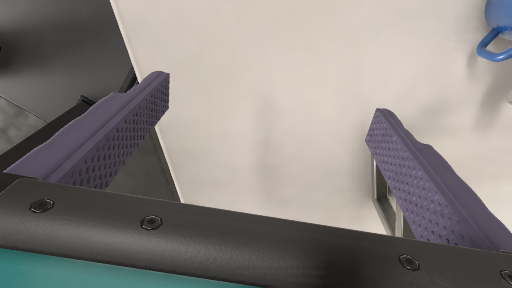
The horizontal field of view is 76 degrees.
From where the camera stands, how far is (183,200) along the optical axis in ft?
1.90

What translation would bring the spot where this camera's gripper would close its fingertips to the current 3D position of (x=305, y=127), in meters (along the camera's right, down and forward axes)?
(0.067, -0.003, 0.297)

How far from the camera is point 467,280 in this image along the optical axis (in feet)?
0.23

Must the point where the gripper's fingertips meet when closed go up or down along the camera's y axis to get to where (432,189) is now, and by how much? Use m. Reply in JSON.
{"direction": "down", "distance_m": 0.041}

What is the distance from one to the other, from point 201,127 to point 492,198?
0.50 metres

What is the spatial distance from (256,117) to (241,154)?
2.76 inches

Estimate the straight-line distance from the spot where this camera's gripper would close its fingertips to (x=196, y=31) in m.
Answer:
0.29

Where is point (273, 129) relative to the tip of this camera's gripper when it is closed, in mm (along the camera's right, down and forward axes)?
(18, 0, 301)

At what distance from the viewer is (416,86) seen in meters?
0.47

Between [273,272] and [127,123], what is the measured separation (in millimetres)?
103

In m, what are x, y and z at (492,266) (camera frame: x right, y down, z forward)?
(0.056, 0.029, 0.077)

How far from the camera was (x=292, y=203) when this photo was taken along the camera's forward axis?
1.878 feet

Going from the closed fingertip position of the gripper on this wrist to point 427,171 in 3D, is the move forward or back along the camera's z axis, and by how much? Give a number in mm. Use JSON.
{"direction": "back", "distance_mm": 69}

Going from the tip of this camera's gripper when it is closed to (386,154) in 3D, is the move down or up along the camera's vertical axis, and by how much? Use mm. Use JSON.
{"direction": "down", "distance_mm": 29}

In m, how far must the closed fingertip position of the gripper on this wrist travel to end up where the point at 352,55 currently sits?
0.29

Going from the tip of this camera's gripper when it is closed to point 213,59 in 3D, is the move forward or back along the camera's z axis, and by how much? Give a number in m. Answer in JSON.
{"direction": "forward", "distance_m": 0.254}

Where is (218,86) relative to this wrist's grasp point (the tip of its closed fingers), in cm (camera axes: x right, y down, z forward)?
(-6.5, -6.2, 27.2)

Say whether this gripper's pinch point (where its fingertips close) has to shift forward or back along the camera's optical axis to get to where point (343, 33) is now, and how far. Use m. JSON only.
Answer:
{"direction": "forward", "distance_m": 0.231}

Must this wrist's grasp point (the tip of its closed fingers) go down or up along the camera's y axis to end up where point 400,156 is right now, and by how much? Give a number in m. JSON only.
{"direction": "down", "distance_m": 0.029}

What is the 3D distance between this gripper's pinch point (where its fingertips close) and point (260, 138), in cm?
30.9
